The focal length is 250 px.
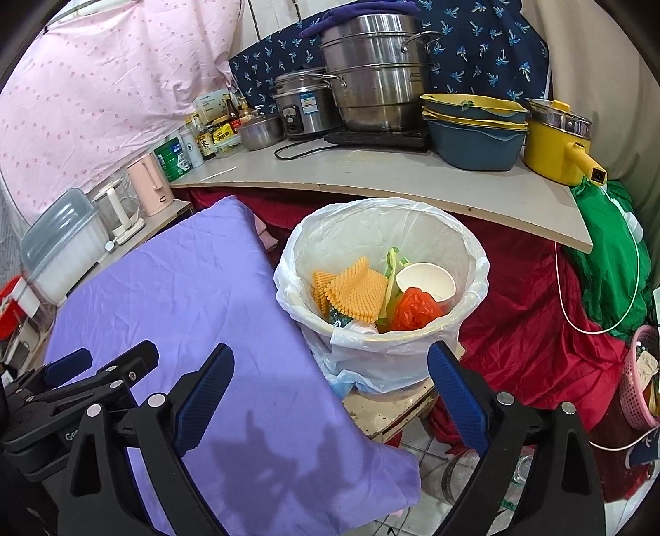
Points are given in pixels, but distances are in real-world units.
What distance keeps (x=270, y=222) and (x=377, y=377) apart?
0.556m

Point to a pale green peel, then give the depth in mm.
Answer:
(392, 264), 371 mm

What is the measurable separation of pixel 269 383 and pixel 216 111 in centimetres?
136.4

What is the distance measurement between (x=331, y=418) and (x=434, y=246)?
0.288 metres

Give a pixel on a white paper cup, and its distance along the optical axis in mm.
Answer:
(425,280), 311 mm

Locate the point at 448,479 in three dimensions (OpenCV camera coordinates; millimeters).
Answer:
(346, 603, 524)

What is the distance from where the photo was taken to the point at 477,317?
1.898 feet

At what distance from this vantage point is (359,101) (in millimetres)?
498

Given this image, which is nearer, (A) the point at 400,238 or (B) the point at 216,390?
(B) the point at 216,390

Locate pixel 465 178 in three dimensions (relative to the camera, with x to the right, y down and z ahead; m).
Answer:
(0.244, -0.182, 0.399)

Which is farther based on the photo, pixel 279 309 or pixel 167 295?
pixel 167 295

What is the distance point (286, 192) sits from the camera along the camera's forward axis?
67.8 centimetres

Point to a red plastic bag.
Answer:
(415, 309)

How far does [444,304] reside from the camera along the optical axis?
284mm

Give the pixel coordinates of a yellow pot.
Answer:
[557, 144]

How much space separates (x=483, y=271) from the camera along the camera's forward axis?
246mm

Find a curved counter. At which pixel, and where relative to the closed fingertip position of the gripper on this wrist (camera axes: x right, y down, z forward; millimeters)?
(371, 173), offset (76, -236, 332)

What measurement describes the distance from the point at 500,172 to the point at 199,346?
0.601 m

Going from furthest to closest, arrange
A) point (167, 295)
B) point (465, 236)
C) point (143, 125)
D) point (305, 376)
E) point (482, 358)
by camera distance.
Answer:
point (143, 125) → point (482, 358) → point (167, 295) → point (465, 236) → point (305, 376)

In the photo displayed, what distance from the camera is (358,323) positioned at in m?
0.275

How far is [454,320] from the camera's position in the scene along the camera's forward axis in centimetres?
21.5

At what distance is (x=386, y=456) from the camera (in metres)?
0.207

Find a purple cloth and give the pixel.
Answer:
[186, 297]
